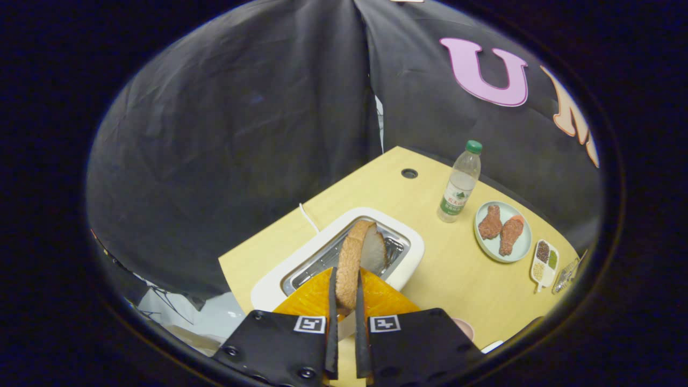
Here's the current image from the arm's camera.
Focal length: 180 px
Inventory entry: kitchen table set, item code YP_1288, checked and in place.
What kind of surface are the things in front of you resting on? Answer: A light yellow tabletop
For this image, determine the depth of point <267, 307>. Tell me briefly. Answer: About 138 mm.
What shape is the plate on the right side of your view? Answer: The plate is round.
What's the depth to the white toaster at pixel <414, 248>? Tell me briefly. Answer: The depth is 183 mm.
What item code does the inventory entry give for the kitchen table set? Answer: YP_1288
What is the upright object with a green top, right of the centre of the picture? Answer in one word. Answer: Bottle
